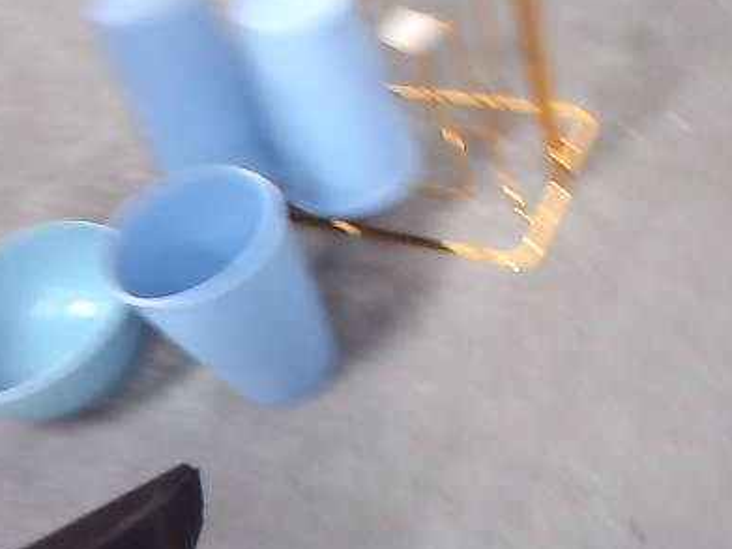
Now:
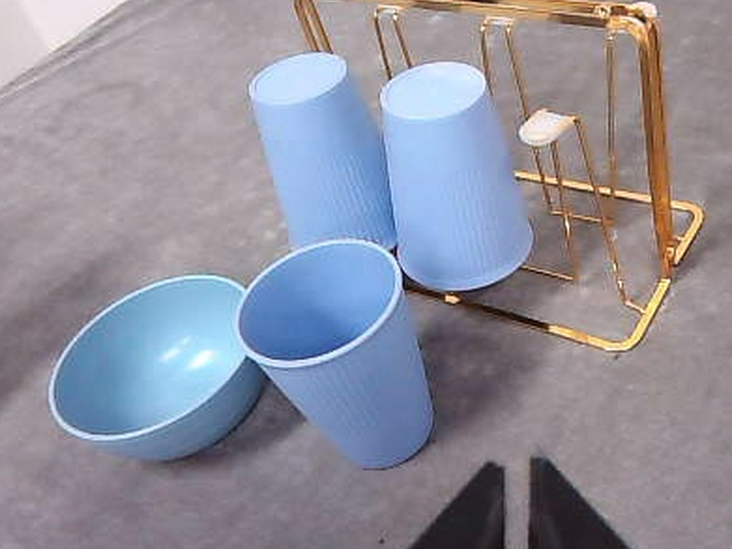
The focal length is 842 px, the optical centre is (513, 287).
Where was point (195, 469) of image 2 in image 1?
[88, 424]
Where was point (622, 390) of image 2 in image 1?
[524, 302]
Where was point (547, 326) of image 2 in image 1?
[440, 244]
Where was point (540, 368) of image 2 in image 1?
[438, 288]
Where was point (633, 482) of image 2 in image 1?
[541, 392]
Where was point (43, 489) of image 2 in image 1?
out of view
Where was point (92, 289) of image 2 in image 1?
out of view
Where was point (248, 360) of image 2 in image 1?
[128, 309]
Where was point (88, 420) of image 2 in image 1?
out of view
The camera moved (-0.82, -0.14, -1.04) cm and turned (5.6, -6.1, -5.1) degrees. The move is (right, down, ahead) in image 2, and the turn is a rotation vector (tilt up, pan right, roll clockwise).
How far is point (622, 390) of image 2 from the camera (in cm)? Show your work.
In image 1: (524, 302)
Lens distortion: small
With the camera's turn undone = (524, 302) rotated by (-5.6, 6.1, 5.1) degrees = (609, 390)
Parallax in x = 609 - 622 = -13 px
Pixels from centre = 609 - 513 = 96 px
Depth = (focal length * move right - pixels from centre * move ahead) / parallax = (842 * (-0.82) - 96 * (-1.04)) / (-13) = (-690.44 - (-99.84)) / (-13) = -590.6 / (-13) = 45.4 cm
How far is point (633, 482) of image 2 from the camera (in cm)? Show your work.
In image 1: (541, 392)
Lens distortion: small
With the camera's turn undone = (541, 392) rotated by (-5.6, 6.1, 5.1) degrees = (619, 484)
Parallax in x = 619 - 633 = -14 px
Pixels from centre = 619 - 513 = 106 px
Depth = (focal length * move right - pixels from centre * move ahead) / parallax = (842 * (-0.82) - 106 * (-1.04)) / (-14) = (-690.44 - (-110.24)) / (-14) = -580.2 / (-14) = 41.4 cm
